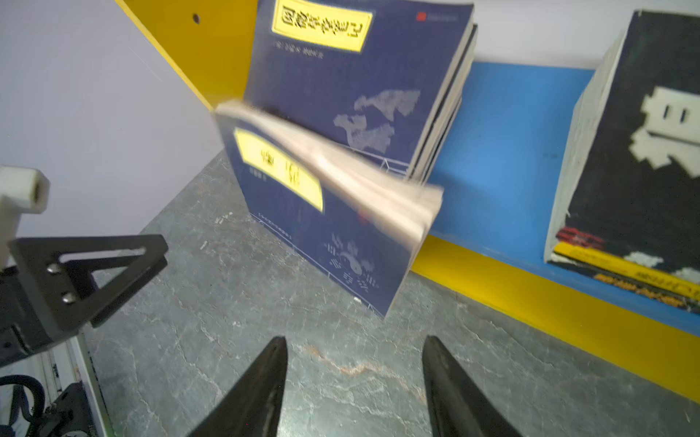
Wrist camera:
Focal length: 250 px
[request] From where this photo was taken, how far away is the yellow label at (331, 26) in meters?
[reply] 0.212
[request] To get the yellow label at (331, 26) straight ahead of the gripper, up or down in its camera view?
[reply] up
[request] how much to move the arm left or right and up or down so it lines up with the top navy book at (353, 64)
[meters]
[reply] right: 0.003, up: 0.097
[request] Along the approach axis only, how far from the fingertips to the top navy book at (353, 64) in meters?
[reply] 0.169
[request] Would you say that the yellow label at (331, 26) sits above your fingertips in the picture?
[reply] yes
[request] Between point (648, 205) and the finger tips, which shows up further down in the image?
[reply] the finger tips
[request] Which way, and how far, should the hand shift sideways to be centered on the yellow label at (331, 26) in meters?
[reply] left: 0.016
